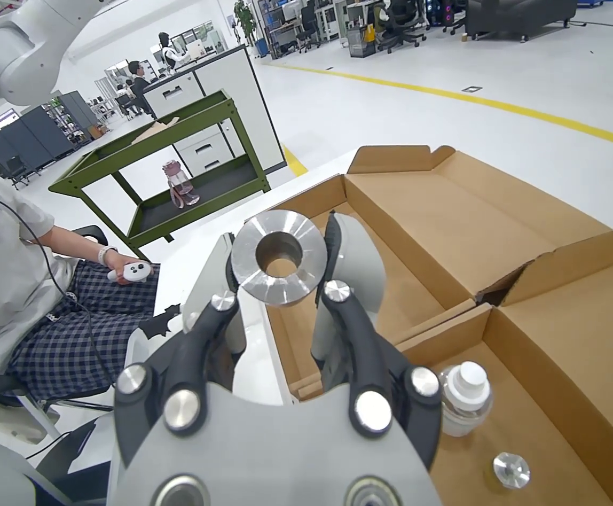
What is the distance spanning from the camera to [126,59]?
4.686 m

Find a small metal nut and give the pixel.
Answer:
(511, 469)

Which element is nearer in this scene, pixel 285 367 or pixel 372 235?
pixel 285 367

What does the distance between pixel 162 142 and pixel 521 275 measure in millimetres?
987

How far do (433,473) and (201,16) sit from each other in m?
7.362

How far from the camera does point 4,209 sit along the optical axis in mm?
482

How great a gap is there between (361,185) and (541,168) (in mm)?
1398

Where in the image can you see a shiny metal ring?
[276, 288]

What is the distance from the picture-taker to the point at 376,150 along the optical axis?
1.549 feet

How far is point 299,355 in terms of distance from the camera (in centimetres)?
35.0

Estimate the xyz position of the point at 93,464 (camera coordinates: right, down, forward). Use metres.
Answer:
(-0.489, 0.492, 0.541)

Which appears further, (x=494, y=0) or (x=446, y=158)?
(x=494, y=0)

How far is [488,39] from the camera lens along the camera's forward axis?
2.863 metres

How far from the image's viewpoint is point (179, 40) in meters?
4.608

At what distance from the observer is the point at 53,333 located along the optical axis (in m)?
0.543

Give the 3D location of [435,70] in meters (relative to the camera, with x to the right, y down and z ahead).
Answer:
(1.383, -1.943, 2.587)

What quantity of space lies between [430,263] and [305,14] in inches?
255.64

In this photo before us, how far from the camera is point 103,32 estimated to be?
4.341 metres

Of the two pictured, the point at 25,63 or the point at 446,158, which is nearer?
the point at 25,63
